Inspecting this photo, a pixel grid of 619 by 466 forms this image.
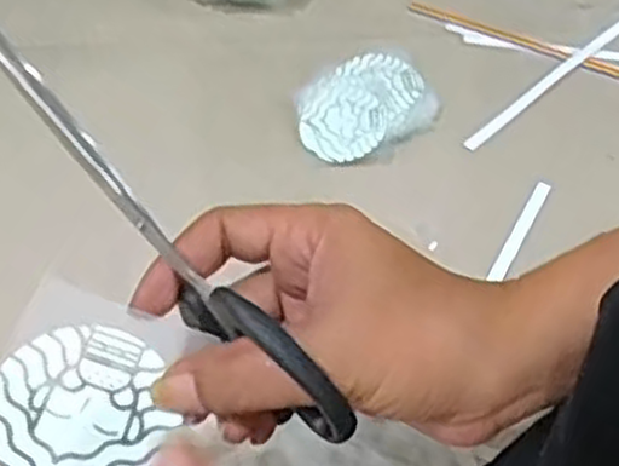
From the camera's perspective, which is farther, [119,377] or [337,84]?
[337,84]

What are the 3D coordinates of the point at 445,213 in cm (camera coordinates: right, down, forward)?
(10.3, -1.5, 67.7)

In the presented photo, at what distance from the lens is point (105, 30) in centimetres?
76.3

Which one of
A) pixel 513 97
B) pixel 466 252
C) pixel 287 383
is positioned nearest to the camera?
pixel 287 383

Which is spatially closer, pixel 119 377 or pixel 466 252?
pixel 119 377

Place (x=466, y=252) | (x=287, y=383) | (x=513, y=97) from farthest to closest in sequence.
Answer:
(x=513, y=97) > (x=466, y=252) > (x=287, y=383)

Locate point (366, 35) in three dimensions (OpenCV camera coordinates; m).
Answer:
(0.049, -0.168, 0.762)

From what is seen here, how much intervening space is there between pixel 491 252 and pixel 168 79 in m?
0.296

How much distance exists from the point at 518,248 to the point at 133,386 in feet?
1.326

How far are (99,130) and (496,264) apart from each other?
1.063 feet

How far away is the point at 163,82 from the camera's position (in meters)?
0.739

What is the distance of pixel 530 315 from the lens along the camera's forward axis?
0.336 metres

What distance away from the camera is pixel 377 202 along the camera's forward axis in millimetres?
676

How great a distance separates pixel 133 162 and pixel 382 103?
0.198m

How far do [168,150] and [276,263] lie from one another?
1.200 feet

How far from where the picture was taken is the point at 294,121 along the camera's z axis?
707 mm

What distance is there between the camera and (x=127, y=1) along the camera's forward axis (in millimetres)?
784

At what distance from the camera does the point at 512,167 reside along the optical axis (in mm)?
699

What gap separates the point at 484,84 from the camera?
74.1 centimetres

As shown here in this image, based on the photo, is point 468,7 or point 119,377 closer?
point 119,377

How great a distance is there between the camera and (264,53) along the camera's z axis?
2.493 feet

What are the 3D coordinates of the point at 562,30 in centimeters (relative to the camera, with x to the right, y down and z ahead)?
(22.1, -17.6, 76.8)

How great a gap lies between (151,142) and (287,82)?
12.0 centimetres
